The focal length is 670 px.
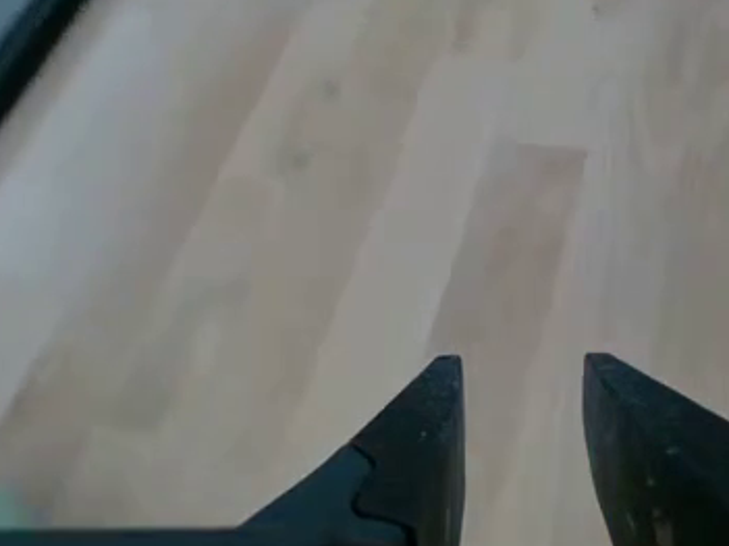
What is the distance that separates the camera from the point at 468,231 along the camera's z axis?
31.7cm

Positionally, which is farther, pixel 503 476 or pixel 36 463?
pixel 36 463

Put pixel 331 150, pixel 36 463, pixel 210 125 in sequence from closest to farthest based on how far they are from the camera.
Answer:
1. pixel 36 463
2. pixel 331 150
3. pixel 210 125

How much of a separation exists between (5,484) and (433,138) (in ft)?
0.841

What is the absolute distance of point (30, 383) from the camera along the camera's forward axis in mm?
347

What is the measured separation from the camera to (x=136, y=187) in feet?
1.272

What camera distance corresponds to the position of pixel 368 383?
0.297m

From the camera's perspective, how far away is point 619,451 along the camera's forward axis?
0.085m

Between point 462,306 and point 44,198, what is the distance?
0.251m

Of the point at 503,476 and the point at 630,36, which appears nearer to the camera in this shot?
the point at 503,476

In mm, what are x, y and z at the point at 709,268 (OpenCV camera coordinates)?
(150, -2, 275)

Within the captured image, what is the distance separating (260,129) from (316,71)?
0.157 feet

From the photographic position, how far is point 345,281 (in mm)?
324

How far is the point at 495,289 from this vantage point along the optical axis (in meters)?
0.300

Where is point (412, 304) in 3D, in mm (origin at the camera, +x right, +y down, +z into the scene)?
(23, 14, 308)

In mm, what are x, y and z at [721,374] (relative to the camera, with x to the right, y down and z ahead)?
(143, 41, 254)

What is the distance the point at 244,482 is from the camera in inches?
11.52

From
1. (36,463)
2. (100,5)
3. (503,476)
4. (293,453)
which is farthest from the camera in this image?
(100,5)

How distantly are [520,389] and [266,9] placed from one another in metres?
0.290

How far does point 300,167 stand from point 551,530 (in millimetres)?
218

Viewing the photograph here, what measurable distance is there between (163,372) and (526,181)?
194 millimetres

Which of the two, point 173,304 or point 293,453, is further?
point 173,304

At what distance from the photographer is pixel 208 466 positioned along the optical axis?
0.987 feet
